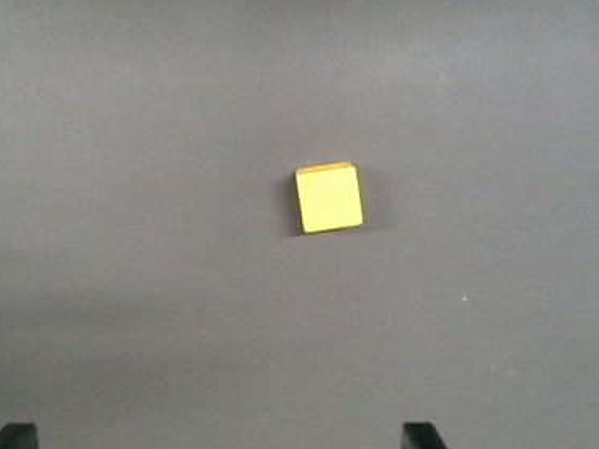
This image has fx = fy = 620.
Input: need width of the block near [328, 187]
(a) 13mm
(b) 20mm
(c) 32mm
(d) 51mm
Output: d
